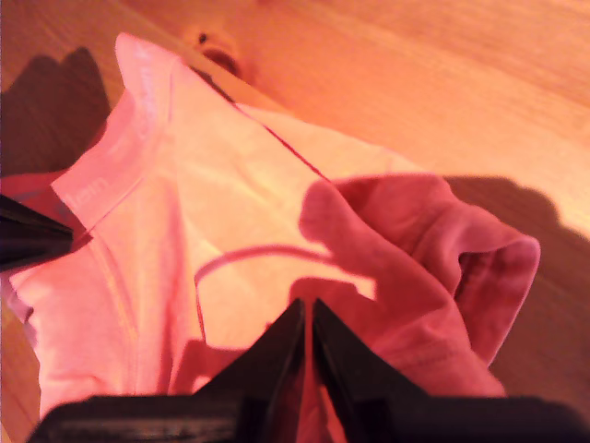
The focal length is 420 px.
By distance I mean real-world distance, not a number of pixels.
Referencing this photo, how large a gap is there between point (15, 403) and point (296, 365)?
0.211m

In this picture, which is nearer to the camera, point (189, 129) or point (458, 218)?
point (458, 218)

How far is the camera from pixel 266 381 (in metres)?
0.083

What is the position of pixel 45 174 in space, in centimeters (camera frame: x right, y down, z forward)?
(-14.8, -2.7, 24.6)

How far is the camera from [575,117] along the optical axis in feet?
0.522

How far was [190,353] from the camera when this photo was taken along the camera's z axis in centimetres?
18.2

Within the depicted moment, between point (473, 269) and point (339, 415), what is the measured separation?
0.085m

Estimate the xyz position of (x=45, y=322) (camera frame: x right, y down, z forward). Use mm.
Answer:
(-117, 47, 194)

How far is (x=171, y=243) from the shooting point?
0.197 m

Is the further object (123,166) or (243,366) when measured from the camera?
(123,166)

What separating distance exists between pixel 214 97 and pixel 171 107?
0.023 m

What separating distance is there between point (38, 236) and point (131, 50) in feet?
0.343

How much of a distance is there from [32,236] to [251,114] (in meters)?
0.114

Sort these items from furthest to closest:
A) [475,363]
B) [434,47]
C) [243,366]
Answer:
[434,47] → [475,363] → [243,366]

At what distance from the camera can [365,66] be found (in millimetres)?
198

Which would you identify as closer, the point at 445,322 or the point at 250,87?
the point at 445,322

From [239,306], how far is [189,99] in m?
0.103

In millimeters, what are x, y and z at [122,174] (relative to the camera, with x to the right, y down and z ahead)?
(-92, -24, 218)

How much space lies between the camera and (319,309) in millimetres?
122

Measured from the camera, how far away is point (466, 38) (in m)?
0.182

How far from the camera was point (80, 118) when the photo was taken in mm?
267

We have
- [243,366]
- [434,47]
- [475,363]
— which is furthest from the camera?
[434,47]

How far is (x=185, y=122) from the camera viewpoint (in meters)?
0.203
